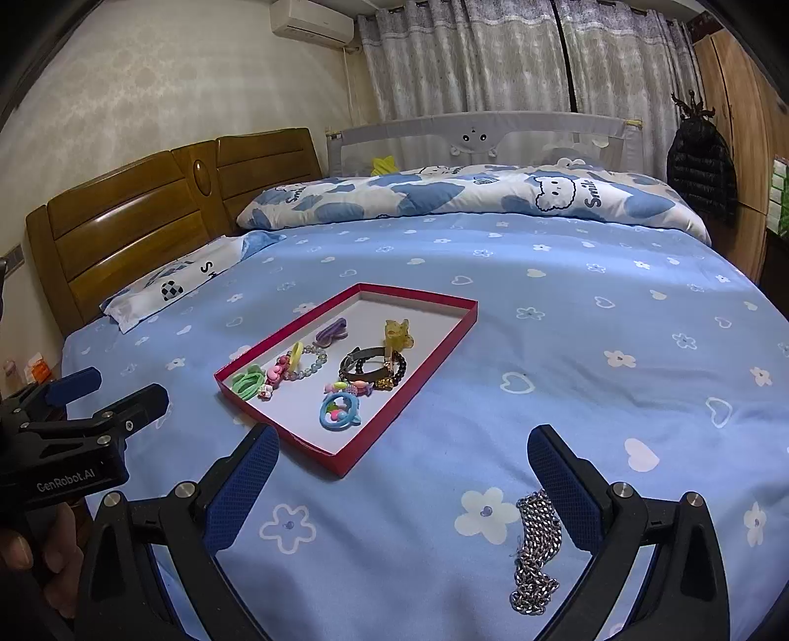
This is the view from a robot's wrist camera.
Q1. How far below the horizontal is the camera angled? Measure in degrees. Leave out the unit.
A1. 28

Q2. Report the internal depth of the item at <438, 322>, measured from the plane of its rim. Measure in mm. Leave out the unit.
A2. 24

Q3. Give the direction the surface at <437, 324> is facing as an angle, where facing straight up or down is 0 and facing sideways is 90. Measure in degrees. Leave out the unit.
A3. 3

